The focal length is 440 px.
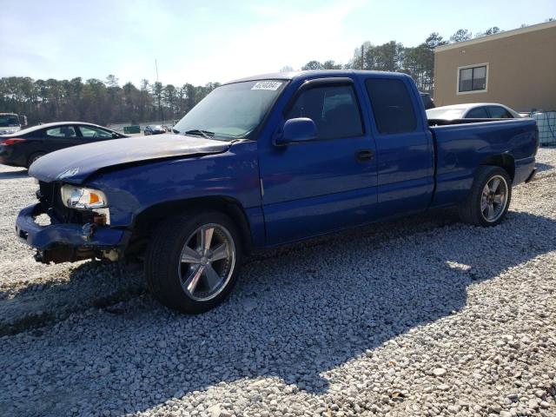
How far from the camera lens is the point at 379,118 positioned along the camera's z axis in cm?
448

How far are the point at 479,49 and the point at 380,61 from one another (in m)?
41.5

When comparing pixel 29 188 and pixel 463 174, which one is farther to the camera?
pixel 29 188

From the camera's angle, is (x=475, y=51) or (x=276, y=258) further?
(x=475, y=51)

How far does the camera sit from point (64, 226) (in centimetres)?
321

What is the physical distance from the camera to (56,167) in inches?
134

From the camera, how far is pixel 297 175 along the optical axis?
12.5 feet

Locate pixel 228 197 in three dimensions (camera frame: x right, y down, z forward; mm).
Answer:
(-391, -87, 3494)

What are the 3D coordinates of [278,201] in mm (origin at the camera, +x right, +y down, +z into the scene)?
(4, -63, 3766)

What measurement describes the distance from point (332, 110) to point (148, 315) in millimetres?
2469

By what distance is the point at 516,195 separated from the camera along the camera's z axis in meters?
7.75

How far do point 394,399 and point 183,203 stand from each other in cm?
200

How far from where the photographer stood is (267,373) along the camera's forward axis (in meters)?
2.71

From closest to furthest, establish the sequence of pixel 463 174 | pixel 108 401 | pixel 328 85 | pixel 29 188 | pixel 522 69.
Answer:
pixel 108 401, pixel 328 85, pixel 463 174, pixel 29 188, pixel 522 69

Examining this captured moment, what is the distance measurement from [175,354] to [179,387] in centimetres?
37

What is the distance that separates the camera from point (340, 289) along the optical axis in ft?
12.8

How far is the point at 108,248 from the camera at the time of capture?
3133 millimetres

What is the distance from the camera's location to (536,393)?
2.46 m

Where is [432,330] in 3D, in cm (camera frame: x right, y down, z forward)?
(111, 88, 315)

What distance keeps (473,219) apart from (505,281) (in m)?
1.78

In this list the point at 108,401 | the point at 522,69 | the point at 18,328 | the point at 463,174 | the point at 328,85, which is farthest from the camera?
the point at 522,69

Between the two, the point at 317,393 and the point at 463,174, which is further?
the point at 463,174

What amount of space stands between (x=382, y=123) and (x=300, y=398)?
117 inches
